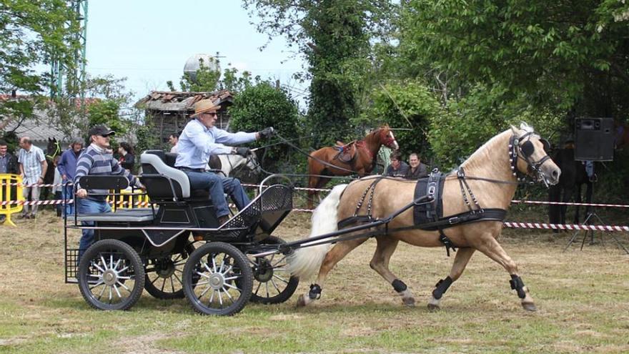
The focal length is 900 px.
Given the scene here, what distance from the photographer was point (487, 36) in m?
16.1

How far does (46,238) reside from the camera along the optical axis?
16.3 meters

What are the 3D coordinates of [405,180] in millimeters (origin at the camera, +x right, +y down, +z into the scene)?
(951, 37, 9414)

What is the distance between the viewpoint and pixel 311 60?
84.5 ft

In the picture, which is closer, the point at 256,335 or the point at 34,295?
the point at 256,335

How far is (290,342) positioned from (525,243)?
9999mm

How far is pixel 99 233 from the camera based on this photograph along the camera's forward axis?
9484 millimetres

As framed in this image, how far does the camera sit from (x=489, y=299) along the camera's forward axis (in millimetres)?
9906

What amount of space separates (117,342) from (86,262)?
194 cm

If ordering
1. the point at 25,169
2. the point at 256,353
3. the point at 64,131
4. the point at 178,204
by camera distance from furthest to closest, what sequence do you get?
1. the point at 64,131
2. the point at 25,169
3. the point at 178,204
4. the point at 256,353

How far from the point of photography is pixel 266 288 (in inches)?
383

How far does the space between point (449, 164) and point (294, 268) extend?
37.9 ft

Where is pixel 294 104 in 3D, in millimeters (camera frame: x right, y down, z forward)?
(-587, -2155, 26938)

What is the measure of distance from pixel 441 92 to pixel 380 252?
82.5ft

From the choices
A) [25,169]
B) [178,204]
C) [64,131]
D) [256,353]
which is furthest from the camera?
[64,131]

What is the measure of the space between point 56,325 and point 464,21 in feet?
33.2

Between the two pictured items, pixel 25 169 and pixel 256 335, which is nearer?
pixel 256 335

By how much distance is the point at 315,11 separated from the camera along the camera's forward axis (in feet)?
82.9

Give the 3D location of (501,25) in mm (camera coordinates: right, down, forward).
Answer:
(3260, -2643, 15742)

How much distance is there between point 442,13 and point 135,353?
10911 mm

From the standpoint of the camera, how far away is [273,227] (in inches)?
372

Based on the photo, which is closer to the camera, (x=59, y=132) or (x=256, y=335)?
(x=256, y=335)

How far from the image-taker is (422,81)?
96.3 ft
